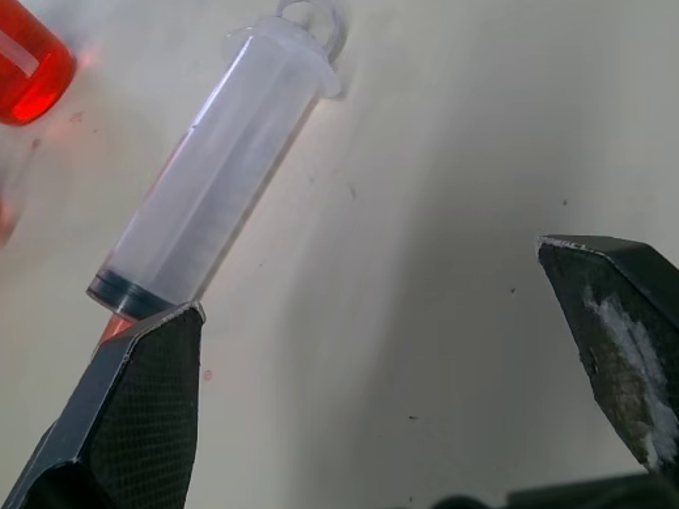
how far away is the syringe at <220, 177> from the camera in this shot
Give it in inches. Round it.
7 inches

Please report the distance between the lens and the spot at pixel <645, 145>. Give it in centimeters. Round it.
16 centimeters

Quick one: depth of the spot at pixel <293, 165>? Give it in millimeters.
187 millimeters

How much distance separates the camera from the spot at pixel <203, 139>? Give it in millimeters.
190 millimeters

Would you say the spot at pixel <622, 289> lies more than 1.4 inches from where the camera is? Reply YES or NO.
YES

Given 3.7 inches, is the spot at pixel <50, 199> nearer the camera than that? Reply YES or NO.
NO

